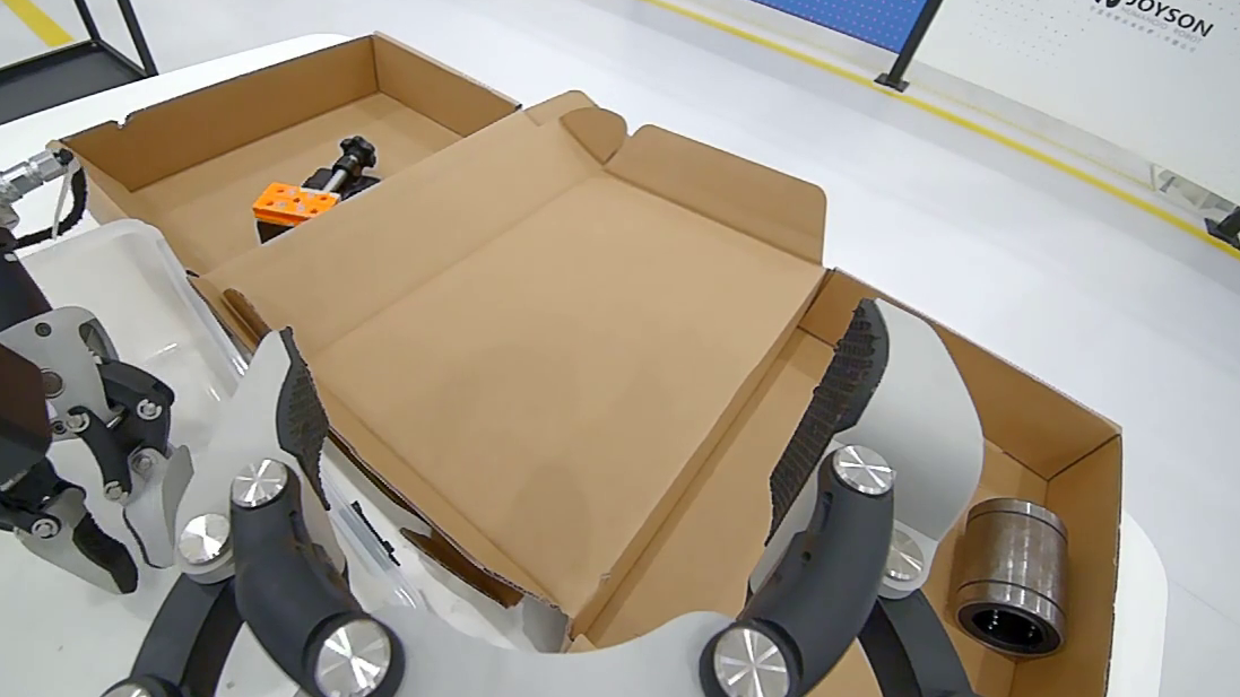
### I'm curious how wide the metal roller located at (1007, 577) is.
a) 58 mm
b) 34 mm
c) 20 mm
a)

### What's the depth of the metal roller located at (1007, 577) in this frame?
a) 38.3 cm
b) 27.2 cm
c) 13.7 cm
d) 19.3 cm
b)

